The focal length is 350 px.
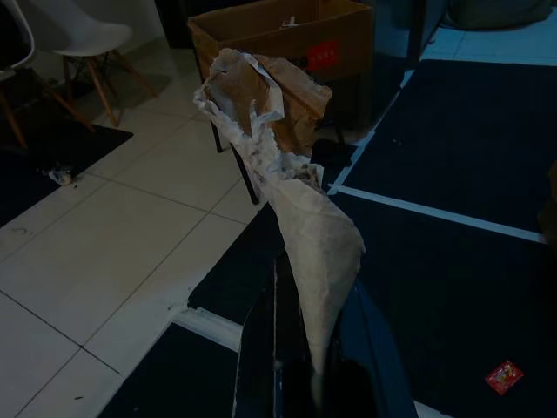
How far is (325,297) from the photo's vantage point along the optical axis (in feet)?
0.216

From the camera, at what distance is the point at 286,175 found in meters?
0.085

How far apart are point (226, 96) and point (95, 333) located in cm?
107.8

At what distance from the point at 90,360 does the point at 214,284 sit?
37.2cm

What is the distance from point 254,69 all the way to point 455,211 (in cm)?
112.2

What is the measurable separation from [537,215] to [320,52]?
2.592 ft

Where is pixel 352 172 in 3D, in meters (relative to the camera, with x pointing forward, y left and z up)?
(1.304, -0.267, 0.120)

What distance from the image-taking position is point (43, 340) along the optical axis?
1008 millimetres

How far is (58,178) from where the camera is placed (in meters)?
1.518

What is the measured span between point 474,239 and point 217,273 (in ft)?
2.451

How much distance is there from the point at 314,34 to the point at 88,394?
1.074m

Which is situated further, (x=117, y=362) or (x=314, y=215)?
(x=117, y=362)

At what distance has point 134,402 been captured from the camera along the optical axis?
841 millimetres

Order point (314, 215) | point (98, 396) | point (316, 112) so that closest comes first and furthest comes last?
point (314, 215)
point (316, 112)
point (98, 396)

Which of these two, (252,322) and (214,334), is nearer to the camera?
(252,322)

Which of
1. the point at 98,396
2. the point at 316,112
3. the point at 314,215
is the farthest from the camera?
the point at 98,396

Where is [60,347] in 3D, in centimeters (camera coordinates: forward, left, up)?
(98.3, 60.1, -39.1)

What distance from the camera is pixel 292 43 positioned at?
925mm

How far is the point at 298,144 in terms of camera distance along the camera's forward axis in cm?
12.0

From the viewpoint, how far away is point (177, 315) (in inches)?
39.12

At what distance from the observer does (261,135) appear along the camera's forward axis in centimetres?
10.3

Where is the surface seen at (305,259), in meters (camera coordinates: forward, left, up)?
(0.068, -0.005, -0.010)

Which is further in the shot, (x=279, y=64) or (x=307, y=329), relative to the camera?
(x=279, y=64)
